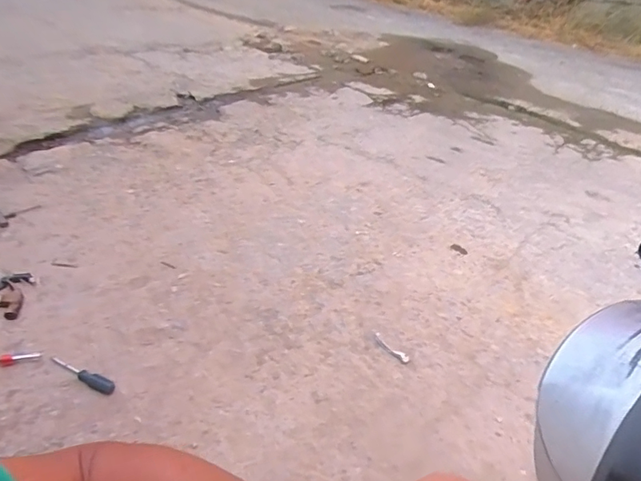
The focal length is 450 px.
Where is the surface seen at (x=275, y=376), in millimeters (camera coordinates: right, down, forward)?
(-115, 344, 1153)

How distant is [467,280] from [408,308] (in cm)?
28.6

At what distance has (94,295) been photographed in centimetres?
131.5

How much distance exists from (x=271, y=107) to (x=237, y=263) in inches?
64.23

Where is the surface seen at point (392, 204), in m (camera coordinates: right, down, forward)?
(0.298, -0.151, 1.891)

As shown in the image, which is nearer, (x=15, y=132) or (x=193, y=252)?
(x=193, y=252)

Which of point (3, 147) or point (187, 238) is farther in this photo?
point (3, 147)

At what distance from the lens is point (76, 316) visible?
124.8 cm

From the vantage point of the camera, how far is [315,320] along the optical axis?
1.32m

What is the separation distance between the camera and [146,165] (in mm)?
2056

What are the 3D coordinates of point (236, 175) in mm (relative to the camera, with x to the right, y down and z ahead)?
(-378, -291, 2036)

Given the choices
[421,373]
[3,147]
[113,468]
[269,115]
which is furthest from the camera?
[269,115]

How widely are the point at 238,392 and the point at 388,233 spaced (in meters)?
0.88

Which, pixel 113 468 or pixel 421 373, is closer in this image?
pixel 113 468

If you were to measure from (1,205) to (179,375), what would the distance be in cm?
111.1

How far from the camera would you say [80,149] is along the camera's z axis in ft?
7.18

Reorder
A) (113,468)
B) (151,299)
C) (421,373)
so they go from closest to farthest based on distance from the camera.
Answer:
(113,468)
(421,373)
(151,299)

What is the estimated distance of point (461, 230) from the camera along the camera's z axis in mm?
1813

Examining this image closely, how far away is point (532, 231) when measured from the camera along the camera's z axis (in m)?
1.86

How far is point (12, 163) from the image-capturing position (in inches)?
80.39

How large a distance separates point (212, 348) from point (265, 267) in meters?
0.37

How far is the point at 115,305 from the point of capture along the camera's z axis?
130.4cm

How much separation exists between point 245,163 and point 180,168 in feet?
0.97
